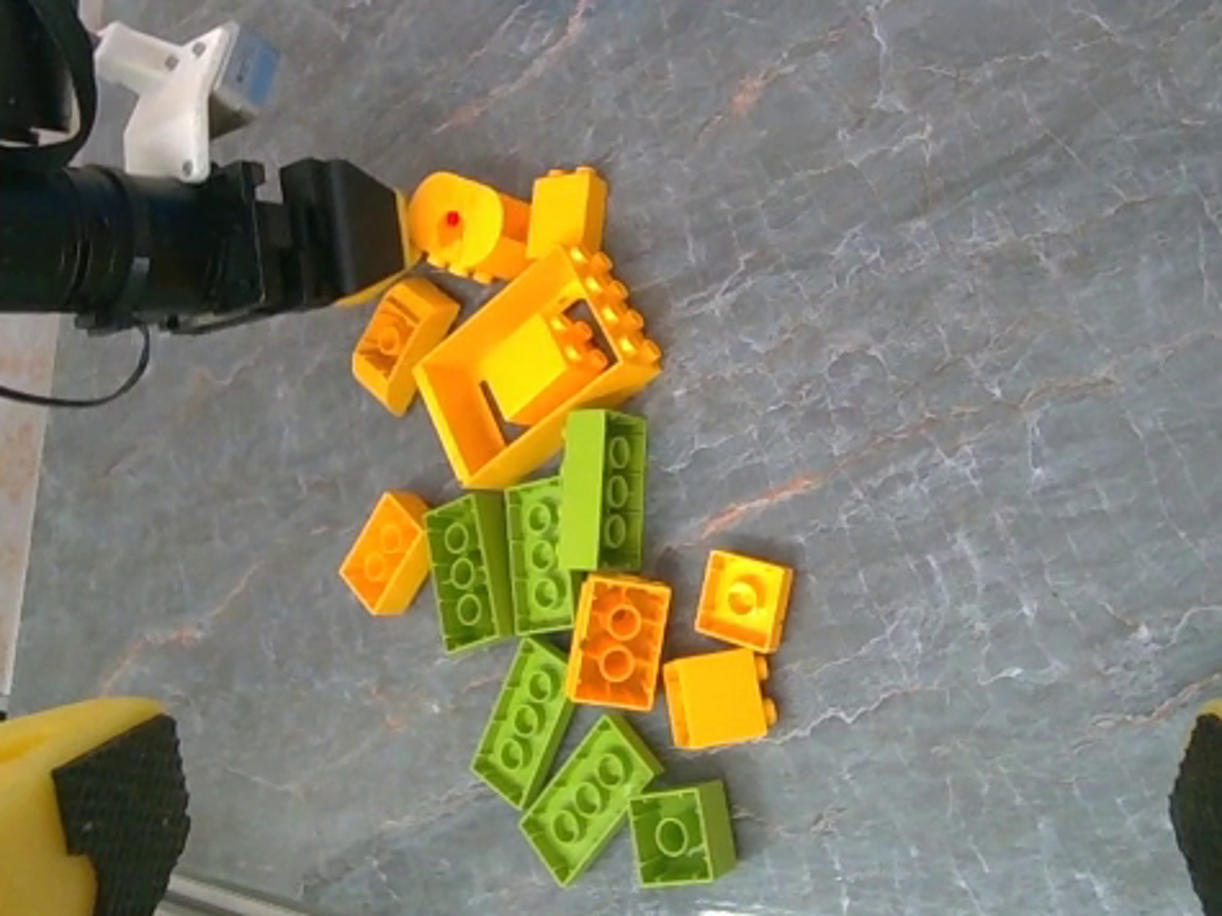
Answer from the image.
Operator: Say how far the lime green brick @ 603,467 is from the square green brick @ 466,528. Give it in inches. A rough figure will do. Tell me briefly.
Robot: The lime green brick @ 603,467 and the square green brick @ 466,528 are 3 in apart.
